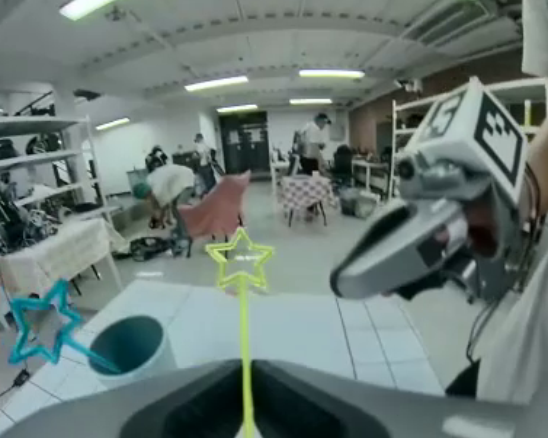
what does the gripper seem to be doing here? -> it seems to be handling a yellow-green star stick, maybe to put it in the cup.
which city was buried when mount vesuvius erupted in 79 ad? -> pompeii was buried by the eruption, along with nearby towns like herculaneum.
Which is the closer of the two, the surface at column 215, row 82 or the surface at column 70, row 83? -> The surface at column 70, row 83 is closer to the camera.
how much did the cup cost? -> i can't tell the cup's price from a photo.
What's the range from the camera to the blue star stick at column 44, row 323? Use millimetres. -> Roughly 1123 millimeters from the viewpoint.
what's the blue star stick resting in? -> it's resting in the cup on the white tiled surface.
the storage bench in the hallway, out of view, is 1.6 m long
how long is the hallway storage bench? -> 1.6 m
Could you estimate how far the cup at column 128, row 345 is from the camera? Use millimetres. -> Around 179 millimeters.
